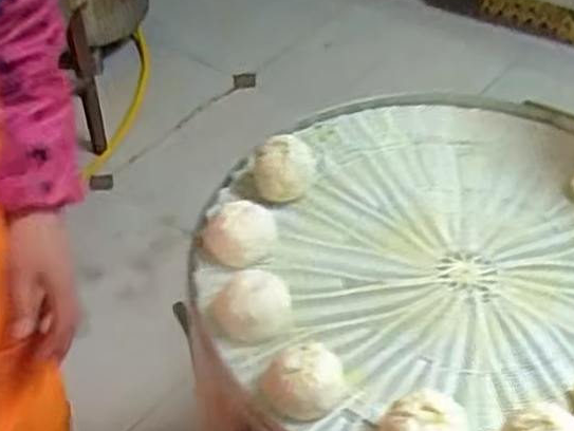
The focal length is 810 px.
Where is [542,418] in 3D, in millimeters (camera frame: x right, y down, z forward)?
(201, 159, 623)

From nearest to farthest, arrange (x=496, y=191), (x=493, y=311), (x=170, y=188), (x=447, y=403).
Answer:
(x=447, y=403)
(x=493, y=311)
(x=496, y=191)
(x=170, y=188)

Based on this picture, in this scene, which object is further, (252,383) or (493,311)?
(493,311)

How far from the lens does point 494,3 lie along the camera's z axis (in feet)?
8.465

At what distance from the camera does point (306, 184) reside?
0.872m

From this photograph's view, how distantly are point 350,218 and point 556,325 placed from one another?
0.236m

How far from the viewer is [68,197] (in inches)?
27.45

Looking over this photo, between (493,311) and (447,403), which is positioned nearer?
(447,403)

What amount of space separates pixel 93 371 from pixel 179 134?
78.2cm

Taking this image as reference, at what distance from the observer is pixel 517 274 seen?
828 millimetres

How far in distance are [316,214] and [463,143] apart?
0.220 m

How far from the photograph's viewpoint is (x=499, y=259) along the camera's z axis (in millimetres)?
843

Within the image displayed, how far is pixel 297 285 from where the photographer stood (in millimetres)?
801

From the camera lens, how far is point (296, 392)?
2.151 ft

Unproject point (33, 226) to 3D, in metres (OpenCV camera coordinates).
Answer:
(-0.217, 0.010, 0.694)

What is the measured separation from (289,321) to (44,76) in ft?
0.995

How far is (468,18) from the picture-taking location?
2.523 meters

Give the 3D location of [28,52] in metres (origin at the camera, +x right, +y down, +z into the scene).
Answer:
(-0.216, -0.134, 0.696)

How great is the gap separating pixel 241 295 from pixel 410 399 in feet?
0.574

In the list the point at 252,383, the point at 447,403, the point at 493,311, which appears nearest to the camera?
the point at 447,403

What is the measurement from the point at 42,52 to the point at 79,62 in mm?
1253

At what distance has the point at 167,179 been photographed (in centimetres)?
209.9

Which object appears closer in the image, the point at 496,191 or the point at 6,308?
the point at 6,308
